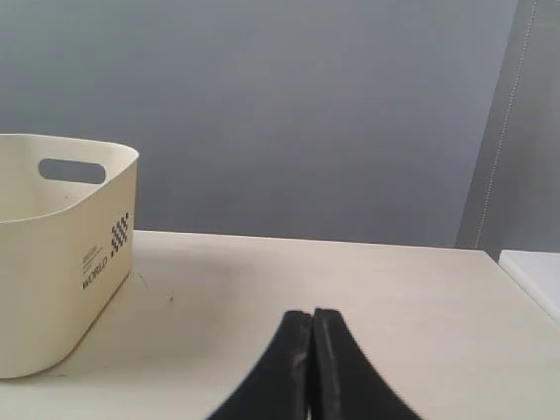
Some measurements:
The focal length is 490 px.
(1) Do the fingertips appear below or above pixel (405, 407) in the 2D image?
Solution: Above.
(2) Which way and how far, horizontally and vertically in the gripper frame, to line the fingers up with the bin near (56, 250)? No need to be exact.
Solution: 19 cm left, 8 cm down.
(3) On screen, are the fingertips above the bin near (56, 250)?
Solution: No.
